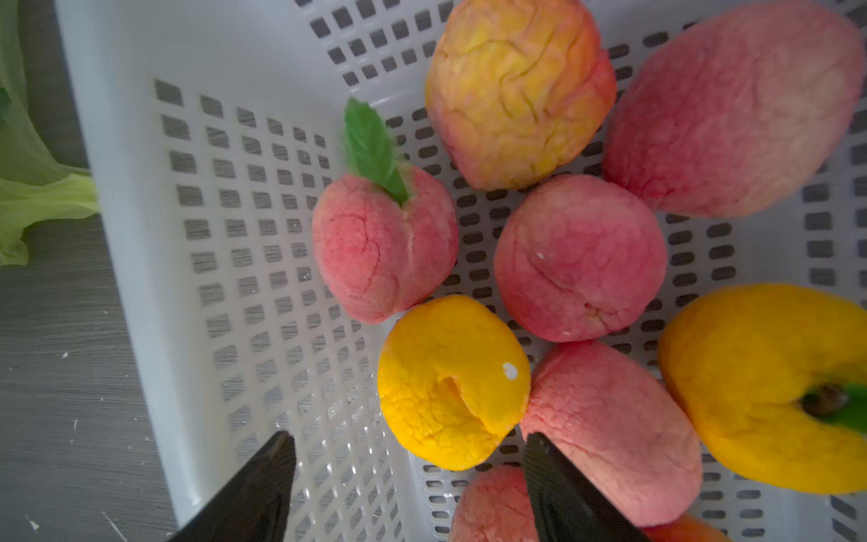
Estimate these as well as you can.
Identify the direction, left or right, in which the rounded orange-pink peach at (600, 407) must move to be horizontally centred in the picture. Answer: left
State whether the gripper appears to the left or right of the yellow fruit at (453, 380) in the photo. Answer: left
